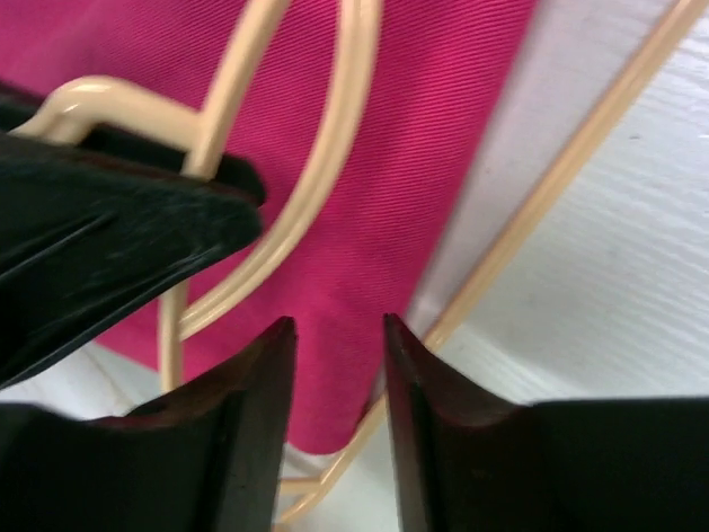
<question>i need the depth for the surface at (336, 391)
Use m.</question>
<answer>0.200 metres</answer>
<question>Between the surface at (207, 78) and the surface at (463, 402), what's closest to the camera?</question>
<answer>the surface at (463, 402)</answer>
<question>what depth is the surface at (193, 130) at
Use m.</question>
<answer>0.112 metres</answer>
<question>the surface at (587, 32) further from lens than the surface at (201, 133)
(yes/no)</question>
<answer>yes</answer>
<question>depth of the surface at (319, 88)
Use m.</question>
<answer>0.170 metres</answer>
